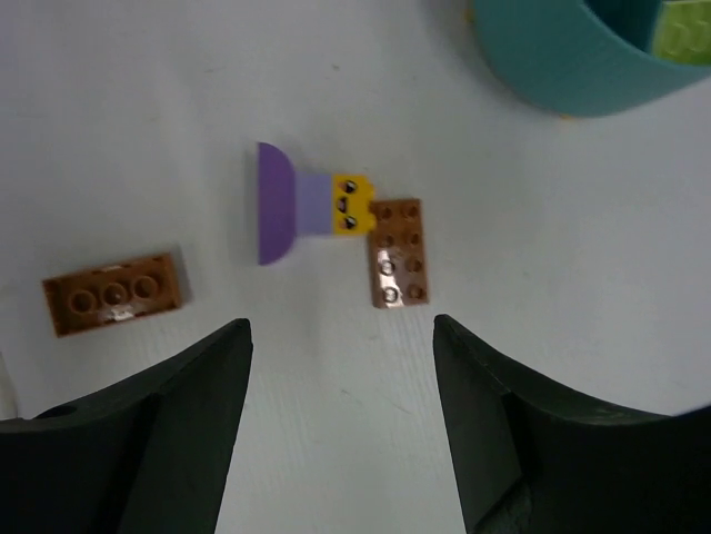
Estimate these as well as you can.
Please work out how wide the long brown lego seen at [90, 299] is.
roughly 3.0 cm
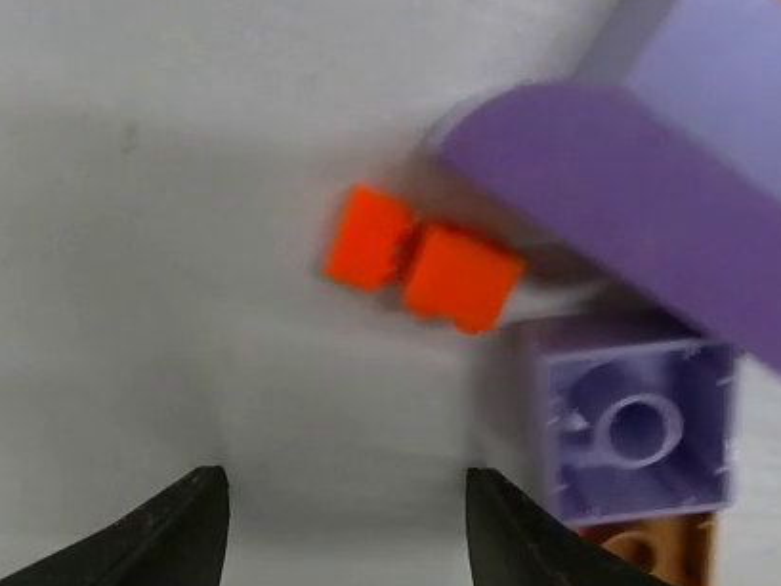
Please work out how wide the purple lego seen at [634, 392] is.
roughly 3.1 cm
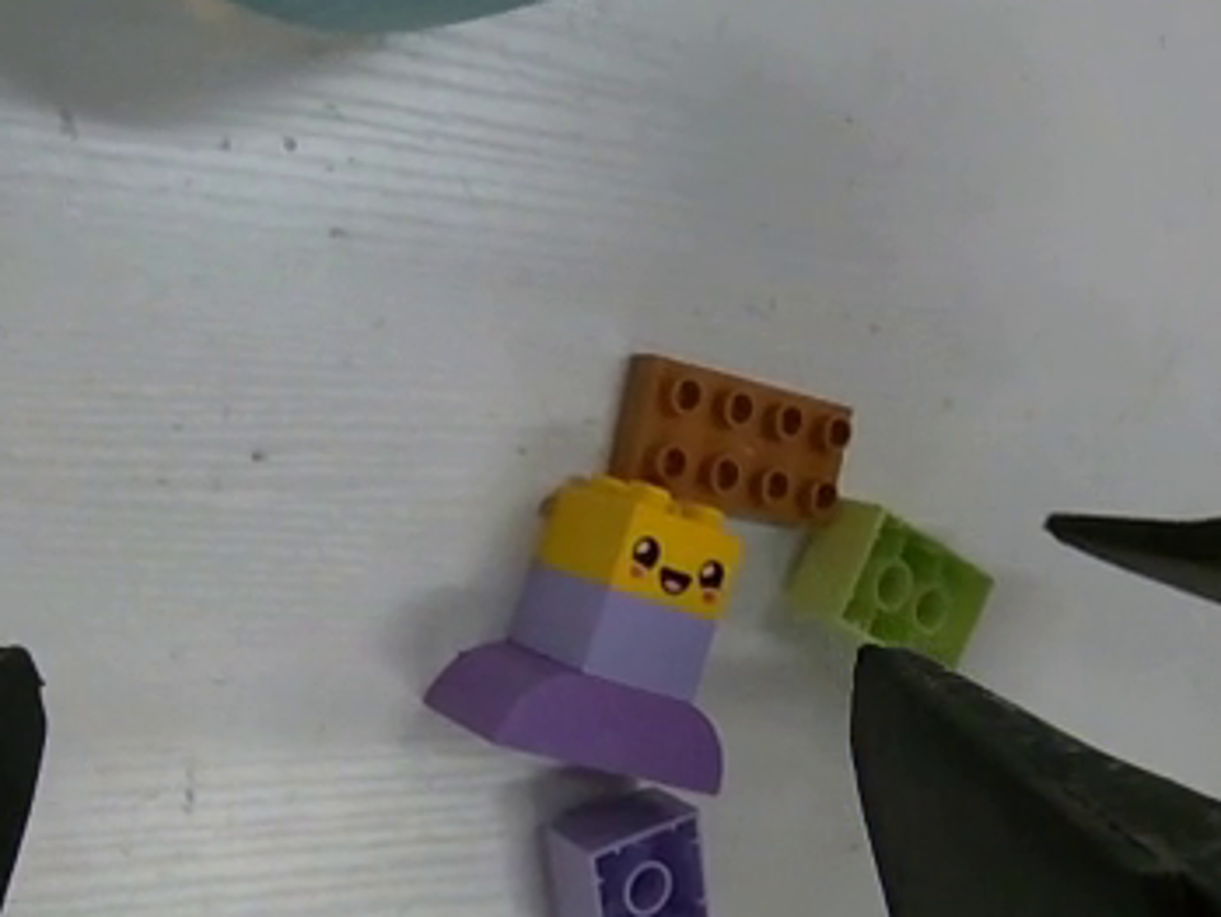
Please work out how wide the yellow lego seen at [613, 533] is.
roughly 2.3 cm
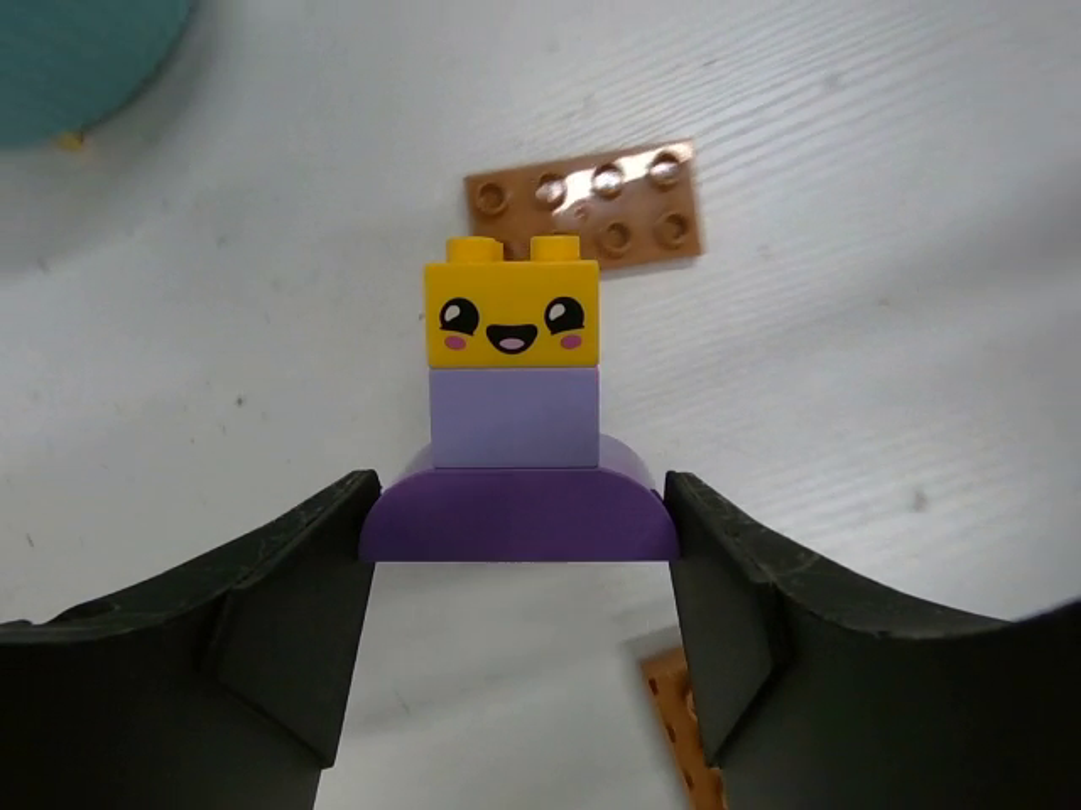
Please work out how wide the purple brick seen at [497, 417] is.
roughly 1.9 cm
